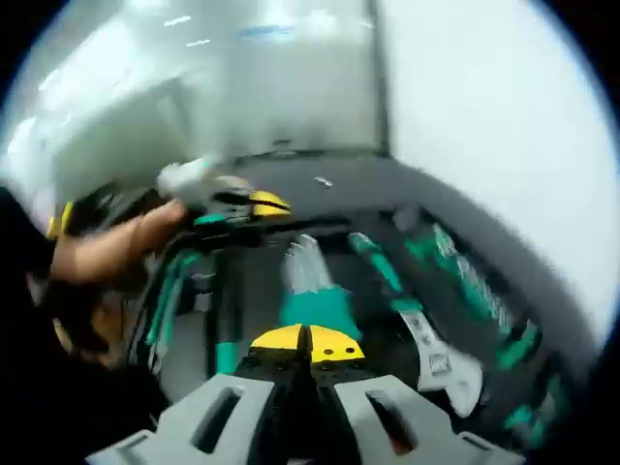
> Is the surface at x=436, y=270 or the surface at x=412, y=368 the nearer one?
the surface at x=412, y=368
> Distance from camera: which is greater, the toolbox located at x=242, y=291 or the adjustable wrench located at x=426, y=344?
the toolbox
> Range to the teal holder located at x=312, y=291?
16.0cm
